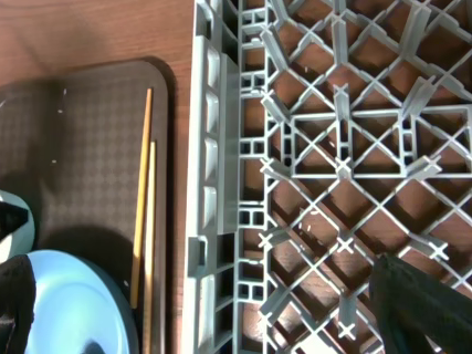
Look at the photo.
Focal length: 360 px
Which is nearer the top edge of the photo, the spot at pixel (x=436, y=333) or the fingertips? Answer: the fingertips
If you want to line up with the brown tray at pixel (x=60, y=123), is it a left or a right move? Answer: left
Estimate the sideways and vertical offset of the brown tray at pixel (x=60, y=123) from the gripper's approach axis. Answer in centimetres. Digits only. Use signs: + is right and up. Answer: -18.8, -8.4
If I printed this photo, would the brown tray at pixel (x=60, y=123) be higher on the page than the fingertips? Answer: yes
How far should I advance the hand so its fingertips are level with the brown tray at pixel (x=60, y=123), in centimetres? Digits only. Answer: 35.8
